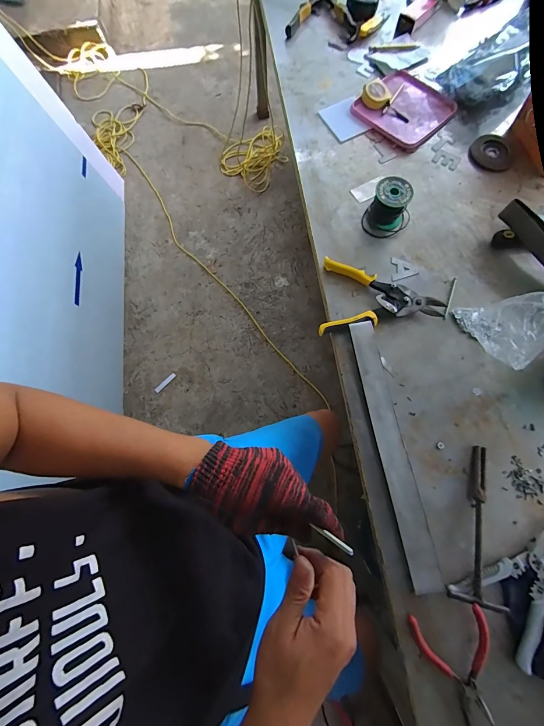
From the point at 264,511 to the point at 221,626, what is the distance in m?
0.17

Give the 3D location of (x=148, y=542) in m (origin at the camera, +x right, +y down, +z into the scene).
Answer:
(-0.130, 0.189, 0.347)

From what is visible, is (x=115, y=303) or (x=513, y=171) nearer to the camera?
(x=513, y=171)

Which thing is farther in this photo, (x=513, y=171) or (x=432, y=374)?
(x=513, y=171)

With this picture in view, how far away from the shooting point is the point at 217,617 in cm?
36.8

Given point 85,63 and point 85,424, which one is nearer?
point 85,424

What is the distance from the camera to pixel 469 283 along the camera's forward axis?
0.64 m

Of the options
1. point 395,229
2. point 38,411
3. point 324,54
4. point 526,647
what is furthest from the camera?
point 324,54

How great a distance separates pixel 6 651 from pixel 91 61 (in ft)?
8.82

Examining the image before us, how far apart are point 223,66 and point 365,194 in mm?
1797

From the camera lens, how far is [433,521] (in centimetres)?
51.6

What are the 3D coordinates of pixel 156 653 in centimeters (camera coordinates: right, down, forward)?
(-10.3, 25.8, 29.2)

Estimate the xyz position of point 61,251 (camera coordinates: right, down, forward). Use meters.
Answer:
(-0.734, -0.389, 1.149)

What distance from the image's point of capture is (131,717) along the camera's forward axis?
9.87 inches

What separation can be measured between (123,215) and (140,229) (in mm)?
97

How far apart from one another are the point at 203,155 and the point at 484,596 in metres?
1.98

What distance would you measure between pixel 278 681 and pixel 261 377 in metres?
1.12

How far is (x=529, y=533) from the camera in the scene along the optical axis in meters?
0.50

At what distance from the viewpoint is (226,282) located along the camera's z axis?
59.66 inches

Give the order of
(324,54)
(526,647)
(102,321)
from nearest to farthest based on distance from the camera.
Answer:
(526,647), (324,54), (102,321)

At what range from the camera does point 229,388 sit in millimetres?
1359

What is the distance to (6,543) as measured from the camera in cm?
21.8

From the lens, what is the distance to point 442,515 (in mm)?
519
